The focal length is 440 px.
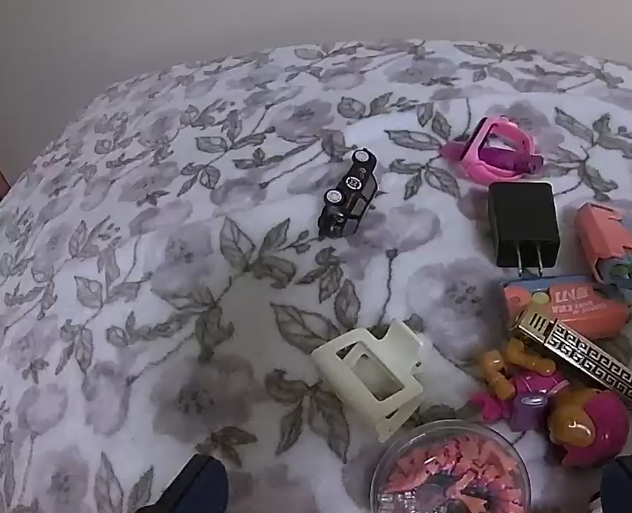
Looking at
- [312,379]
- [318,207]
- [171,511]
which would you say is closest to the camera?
[171,511]

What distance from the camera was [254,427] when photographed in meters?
0.235

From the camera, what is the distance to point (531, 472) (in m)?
0.177

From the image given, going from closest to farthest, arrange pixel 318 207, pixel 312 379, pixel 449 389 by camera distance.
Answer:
pixel 449 389 < pixel 312 379 < pixel 318 207

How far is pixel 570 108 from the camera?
13.55 inches

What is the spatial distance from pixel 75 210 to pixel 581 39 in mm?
617

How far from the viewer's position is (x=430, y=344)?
0.239 m

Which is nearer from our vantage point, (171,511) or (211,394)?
(171,511)

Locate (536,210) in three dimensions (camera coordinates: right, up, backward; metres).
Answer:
(0.133, 0.032, -0.248)

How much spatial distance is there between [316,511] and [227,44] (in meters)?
0.661

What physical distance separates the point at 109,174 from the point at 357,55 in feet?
1.071

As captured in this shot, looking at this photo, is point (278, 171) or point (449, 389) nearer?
point (449, 389)

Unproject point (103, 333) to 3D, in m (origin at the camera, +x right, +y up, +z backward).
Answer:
(-0.171, -0.053, -0.319)

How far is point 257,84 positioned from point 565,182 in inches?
15.00

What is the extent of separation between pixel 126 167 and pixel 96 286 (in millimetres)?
182

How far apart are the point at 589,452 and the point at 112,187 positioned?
1.641 feet

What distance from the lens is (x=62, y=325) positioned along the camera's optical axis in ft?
1.123

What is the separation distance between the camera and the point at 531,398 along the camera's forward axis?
176 millimetres

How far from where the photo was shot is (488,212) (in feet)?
0.924

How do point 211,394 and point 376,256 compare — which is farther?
point 376,256

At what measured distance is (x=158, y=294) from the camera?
32.6 cm

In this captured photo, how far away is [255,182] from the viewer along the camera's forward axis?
0.382 metres

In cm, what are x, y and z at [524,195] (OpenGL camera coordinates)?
(13.0, 4.3, -25.7)
